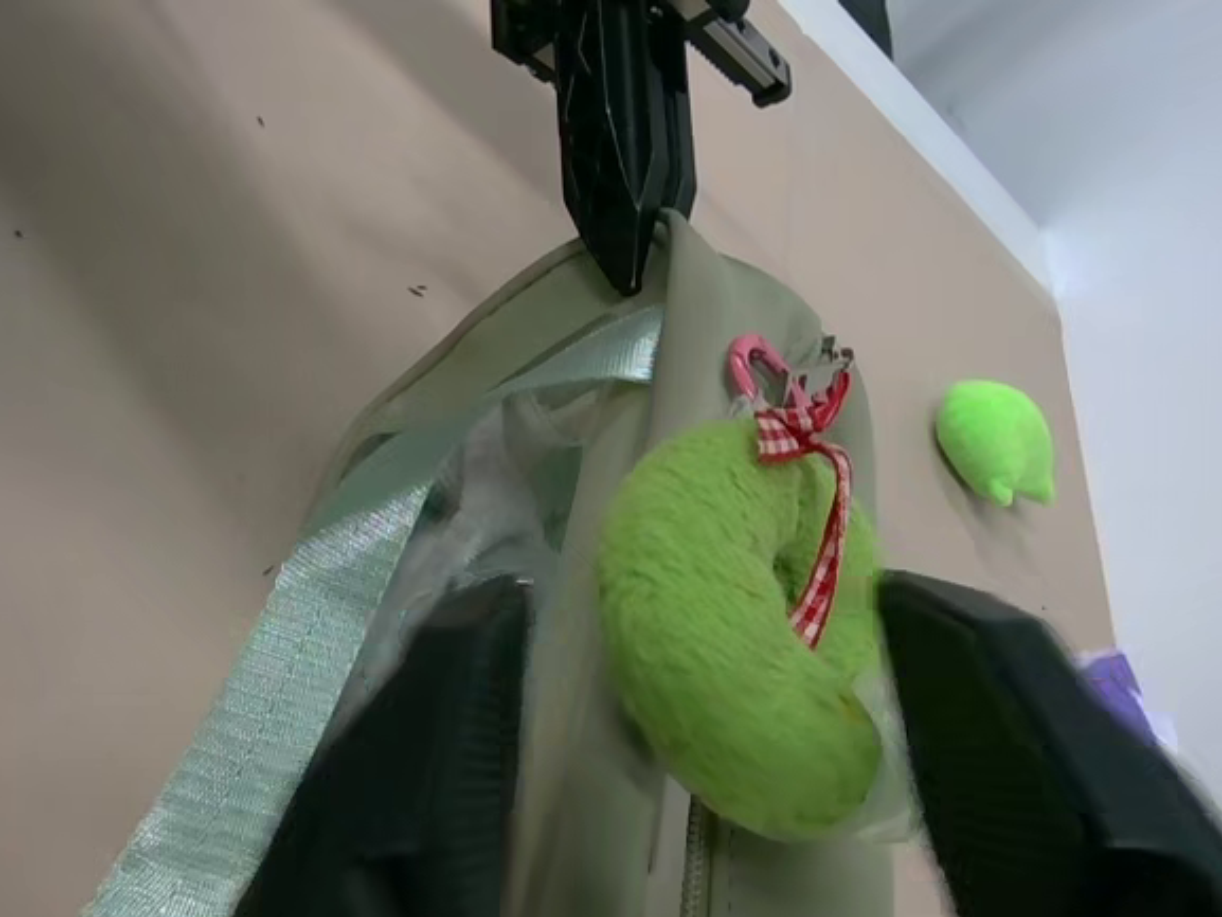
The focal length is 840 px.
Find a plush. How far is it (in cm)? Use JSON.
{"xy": [725, 638], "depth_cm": 10.0}
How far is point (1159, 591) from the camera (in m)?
0.585
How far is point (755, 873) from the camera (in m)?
0.116
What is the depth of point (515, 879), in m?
0.103
